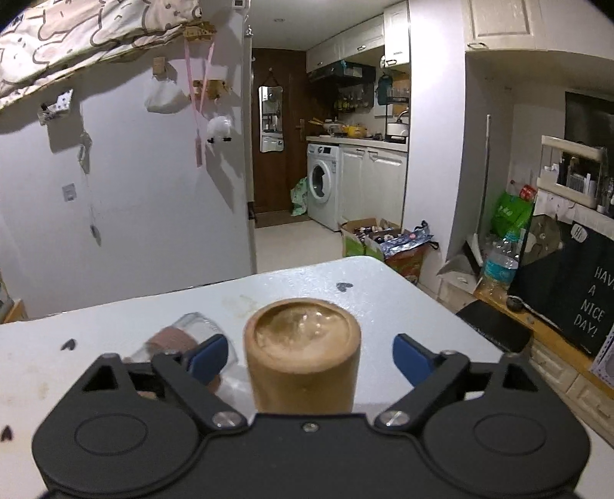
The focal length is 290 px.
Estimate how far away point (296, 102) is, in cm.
273.8
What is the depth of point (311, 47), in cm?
236.8
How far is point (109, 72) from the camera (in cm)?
57.4
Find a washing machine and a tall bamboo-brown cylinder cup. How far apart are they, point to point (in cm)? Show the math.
Washing machine: at (322, 158), depth ~ 255.0 cm
Tall bamboo-brown cylinder cup: at (303, 369), depth ~ 12.8 cm
Difference in the image plane ~ 106.5 cm
Depth difference = 255.0 - 12.8 = 242.2 cm
Total distance = sqrt(difference in the image plane**2 + depth difference**2) = sqrt(106.5**2 + 242.2**2) = 264.6 cm
